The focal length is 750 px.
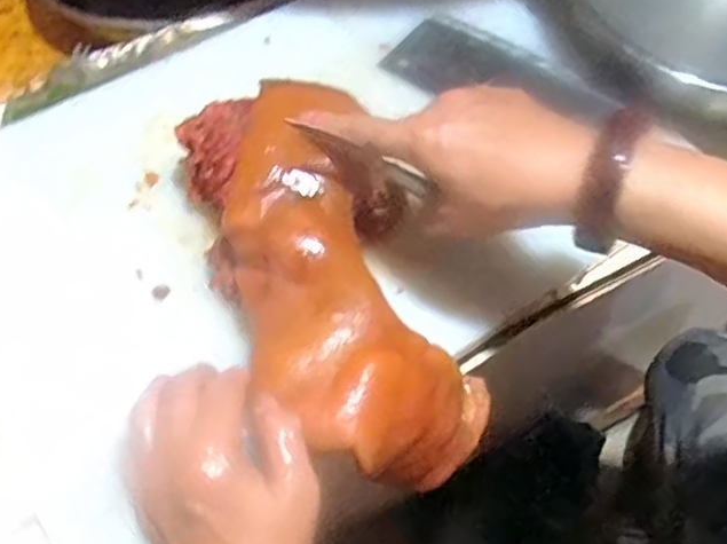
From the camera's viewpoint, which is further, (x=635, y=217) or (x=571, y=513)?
(x=571, y=513)

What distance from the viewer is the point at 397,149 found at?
1.311 ft

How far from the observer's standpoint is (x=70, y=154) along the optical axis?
1.840 feet

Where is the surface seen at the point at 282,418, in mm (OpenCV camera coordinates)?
(-41, 73, 377)

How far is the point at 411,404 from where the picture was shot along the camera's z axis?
1.361 feet

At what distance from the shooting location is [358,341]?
41.4cm

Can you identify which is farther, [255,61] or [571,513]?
[571,513]

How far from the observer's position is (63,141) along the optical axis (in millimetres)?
566

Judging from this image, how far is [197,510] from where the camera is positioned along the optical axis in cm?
35.2

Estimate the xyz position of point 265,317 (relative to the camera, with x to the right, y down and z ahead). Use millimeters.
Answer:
(-55, 25, 419)

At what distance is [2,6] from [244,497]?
66.5 centimetres

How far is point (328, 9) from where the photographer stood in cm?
61.8

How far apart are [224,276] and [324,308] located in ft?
0.264

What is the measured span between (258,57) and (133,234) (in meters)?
0.190

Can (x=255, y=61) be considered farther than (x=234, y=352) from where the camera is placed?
Yes

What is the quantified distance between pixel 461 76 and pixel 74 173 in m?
0.301

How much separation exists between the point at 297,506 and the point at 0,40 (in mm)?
641

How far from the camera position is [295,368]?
0.408m

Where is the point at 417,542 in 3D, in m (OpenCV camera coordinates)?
(0.068, 0.342, 0.955)

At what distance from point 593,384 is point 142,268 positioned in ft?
2.850

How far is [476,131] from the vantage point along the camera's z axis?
384 mm

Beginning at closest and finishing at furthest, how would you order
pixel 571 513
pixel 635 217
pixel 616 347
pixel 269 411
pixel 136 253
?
pixel 635 217 → pixel 269 411 → pixel 136 253 → pixel 571 513 → pixel 616 347

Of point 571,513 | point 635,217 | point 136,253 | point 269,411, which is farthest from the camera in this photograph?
point 571,513
